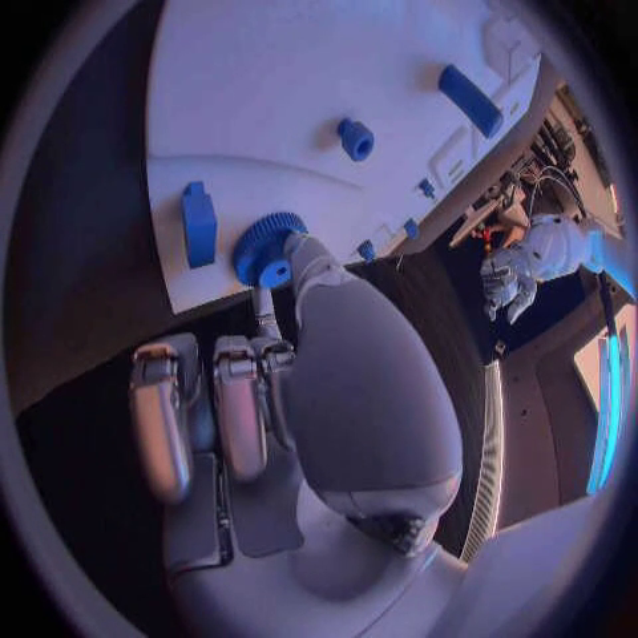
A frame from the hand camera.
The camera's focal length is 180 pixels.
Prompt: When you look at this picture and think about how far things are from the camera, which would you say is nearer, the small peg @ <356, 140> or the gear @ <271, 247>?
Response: The small peg.

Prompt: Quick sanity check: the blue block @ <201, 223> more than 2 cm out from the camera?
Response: Yes.

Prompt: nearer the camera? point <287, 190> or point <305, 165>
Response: Point <305, 165>.

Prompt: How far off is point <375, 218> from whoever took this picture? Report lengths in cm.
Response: 19.3 cm.

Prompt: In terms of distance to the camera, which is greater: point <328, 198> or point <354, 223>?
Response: Point <354, 223>.

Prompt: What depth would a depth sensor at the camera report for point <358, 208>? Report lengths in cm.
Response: 15.5 cm.

